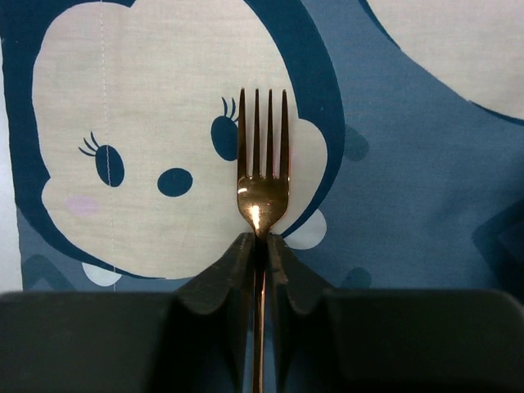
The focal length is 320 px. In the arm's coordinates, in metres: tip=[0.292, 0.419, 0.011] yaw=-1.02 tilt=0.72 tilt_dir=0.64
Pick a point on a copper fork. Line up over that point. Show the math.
Copper fork: pixel (263, 192)
Going straight down, the gripper lands at: (259, 240)
Offset right in the image: about 0.003 m
Offset up in the image: about 0.022 m
Image right, in the arm's axes = (cos(yaw), sin(yaw)) = (cos(-1.02), sin(-1.02)) = (0.523, -0.852)
Image up, in the arm's axes = (-sin(yaw), cos(yaw)) = (0.852, 0.523)
Move = offset right * image right + offset up * image up = 0.003 * (0.523, -0.852) + 0.022 * (0.852, 0.523) = (0.020, 0.009) m
New position = tip + move = (0.292, 0.419) + (0.020, 0.009) = (0.312, 0.428) m
Distance to move = sqrt(0.020^2 + 0.009^2) = 0.022 m
Lined up already (within 0.02 m)? 0.022 >= 0.02, so no
